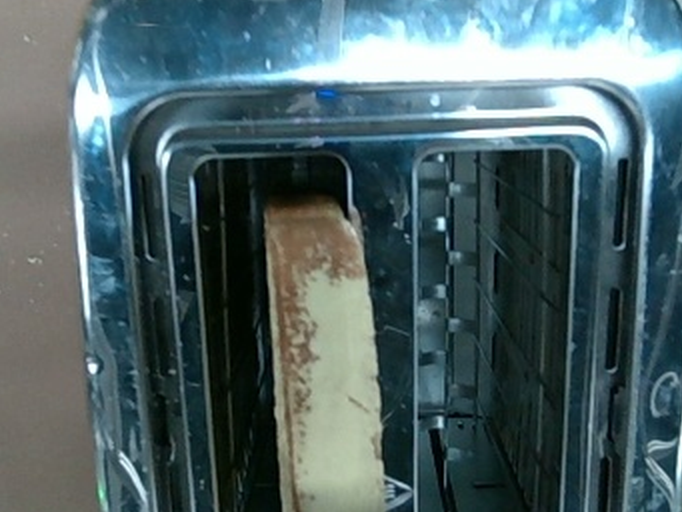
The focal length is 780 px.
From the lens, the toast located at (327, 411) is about 0.15 m away.
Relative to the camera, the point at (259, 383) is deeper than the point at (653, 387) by 0.05 m.
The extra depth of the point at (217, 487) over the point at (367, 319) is 0.05 m.
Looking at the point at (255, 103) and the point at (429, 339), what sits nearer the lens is the point at (255, 103).
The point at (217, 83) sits 0.17 m from the camera.
